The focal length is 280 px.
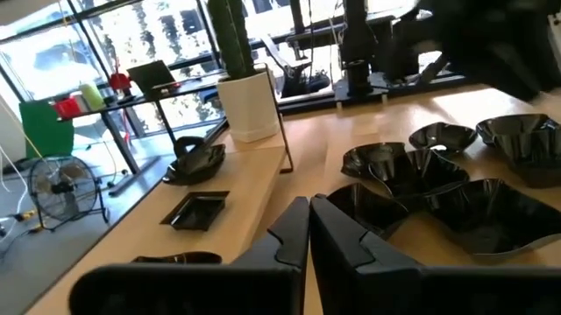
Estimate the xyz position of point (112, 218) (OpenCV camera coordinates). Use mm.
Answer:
(-1233, 422, 2033)

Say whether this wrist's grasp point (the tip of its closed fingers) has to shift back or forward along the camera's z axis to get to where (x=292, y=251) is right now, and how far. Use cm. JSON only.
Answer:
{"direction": "back", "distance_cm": 4.7}

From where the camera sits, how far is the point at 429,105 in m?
0.595

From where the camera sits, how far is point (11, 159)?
319.9 cm

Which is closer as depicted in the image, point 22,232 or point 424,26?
point 424,26

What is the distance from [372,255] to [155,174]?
9.103 ft

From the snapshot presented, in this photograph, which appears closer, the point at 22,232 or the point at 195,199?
the point at 195,199

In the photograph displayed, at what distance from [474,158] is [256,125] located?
0.405m

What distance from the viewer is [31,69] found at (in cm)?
324.9

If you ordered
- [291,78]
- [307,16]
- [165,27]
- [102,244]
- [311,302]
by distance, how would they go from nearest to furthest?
[311,302]
[102,244]
[307,16]
[291,78]
[165,27]

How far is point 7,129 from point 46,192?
183.6 centimetres

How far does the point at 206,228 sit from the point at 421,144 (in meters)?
0.332

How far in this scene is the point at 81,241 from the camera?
185.1 centimetres

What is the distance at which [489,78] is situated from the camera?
0.846 ft

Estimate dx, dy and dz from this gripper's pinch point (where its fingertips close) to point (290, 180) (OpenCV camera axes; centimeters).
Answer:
(0.2, 1.4, 34.4)

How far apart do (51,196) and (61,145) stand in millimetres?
1147

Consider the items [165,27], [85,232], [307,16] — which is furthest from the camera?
[165,27]

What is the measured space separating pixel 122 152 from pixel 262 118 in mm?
2458

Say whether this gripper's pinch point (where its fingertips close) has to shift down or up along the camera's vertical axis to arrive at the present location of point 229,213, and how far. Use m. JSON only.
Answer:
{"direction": "down", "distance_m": 0.042}

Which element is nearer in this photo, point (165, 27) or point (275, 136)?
point (275, 136)

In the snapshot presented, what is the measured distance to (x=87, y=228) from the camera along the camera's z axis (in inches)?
77.85

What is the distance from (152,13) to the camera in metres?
2.937

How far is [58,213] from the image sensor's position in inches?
82.62

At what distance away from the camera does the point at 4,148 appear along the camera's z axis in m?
3.148

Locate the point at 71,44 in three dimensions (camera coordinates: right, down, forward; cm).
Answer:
(-234.4, -128.7, 310.2)

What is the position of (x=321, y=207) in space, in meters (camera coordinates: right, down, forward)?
(0.012, 0.015, 0.091)

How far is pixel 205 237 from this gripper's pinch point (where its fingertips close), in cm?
21.1
